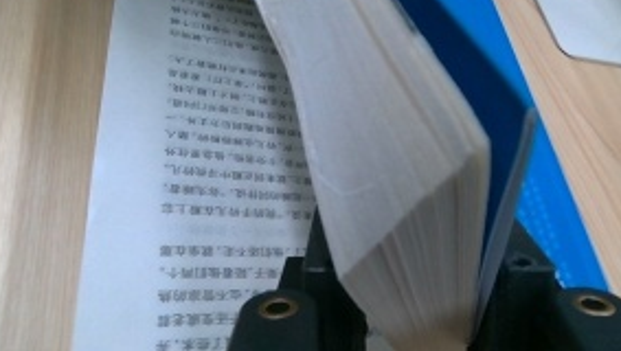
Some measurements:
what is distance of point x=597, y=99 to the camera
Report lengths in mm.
266 mm or so.
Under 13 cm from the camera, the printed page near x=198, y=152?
No
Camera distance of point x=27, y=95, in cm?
Somewhere near 17.5 cm.
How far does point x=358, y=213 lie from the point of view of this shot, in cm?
Depth: 7.5 cm.
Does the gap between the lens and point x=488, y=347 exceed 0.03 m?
Yes
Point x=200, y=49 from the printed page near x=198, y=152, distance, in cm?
I'd say 5.1 cm.
